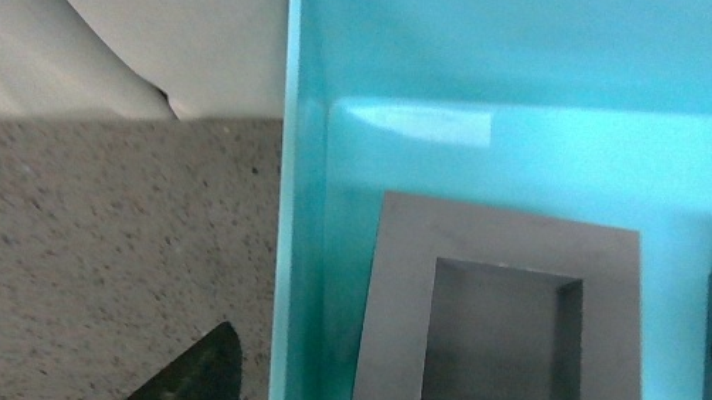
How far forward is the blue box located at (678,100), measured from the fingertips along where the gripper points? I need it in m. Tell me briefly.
Around 0.21 m forward.

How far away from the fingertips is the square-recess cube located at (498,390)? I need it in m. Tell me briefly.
Approximately 0.08 m.

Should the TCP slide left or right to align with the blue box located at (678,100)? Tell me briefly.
The answer is right.

